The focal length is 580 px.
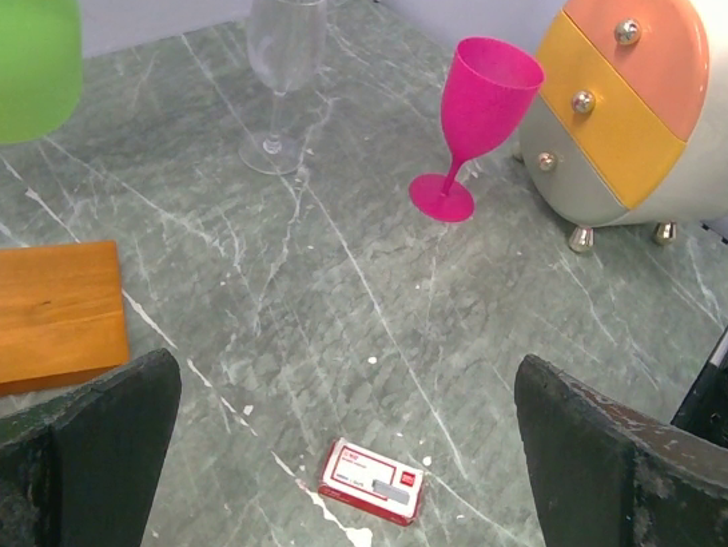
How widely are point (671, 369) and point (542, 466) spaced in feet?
1.665

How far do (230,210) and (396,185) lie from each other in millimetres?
185

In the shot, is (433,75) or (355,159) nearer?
(355,159)

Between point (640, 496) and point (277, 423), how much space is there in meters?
0.374

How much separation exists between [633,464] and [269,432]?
37.0 centimetres

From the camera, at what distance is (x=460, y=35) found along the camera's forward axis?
898mm

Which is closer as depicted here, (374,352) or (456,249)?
(374,352)

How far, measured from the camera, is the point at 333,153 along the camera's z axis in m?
0.647

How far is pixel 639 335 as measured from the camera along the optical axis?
0.574 metres

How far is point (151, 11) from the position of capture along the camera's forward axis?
68.8 cm

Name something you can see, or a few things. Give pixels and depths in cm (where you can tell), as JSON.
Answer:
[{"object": "small red box", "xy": [374, 480], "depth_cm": 40.2}, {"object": "clear wine glass", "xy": [281, 63]}, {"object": "orange-and-cream drawer box", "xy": [672, 103], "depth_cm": 49.0}, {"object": "pink wine glass", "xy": [473, 110]}]

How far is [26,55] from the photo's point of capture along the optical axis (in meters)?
0.251

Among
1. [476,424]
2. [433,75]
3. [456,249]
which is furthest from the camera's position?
[433,75]

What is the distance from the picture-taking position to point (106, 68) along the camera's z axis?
65.1 centimetres

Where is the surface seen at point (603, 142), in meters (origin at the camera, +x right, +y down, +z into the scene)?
(0.232, -0.127, 0.560)

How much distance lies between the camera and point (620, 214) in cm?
55.7

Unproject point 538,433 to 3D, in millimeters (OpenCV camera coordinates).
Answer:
(39, 35, 125)

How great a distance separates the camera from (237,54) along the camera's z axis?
729 mm
